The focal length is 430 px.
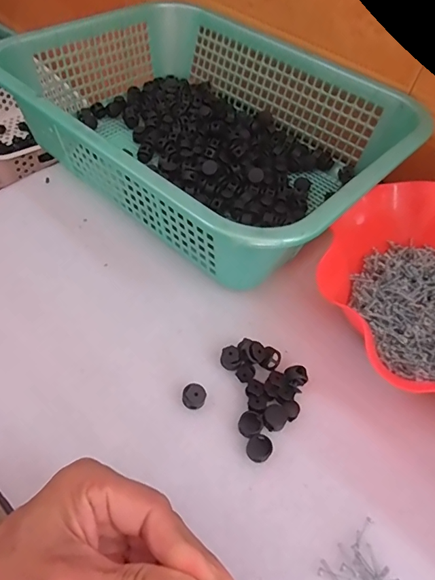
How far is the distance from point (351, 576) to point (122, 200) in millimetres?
343

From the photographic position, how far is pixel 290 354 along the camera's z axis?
14.36 inches

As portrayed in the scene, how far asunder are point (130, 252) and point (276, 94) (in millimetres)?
282

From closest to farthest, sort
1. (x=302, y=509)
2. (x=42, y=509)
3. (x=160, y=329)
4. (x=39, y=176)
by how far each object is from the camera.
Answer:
(x=42, y=509)
(x=302, y=509)
(x=160, y=329)
(x=39, y=176)

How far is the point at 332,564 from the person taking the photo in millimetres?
272

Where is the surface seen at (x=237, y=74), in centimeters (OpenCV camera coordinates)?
(2.5, -27.7, 55.0)

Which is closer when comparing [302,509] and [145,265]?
[302,509]

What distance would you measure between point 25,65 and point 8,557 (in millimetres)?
463

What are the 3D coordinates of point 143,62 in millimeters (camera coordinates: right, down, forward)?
(-100, -306, 571)

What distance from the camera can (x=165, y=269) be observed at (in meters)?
0.41

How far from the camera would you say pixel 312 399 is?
1.115ft

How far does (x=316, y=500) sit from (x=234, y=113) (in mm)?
452

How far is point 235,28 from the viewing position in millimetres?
536

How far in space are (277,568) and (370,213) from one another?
1.000 feet

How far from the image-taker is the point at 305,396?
0.34m

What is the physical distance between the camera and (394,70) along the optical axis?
0.45 m

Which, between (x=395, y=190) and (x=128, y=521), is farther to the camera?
(x=395, y=190)

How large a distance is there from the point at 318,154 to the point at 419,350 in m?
0.27

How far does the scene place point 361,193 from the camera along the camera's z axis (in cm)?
34.1

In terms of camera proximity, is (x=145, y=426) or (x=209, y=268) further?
(x=209, y=268)

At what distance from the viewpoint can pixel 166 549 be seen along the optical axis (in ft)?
0.66

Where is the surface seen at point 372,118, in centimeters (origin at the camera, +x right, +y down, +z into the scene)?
(16.8, -18.6, 47.2)

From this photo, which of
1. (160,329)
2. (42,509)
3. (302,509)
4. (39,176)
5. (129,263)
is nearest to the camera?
(42,509)
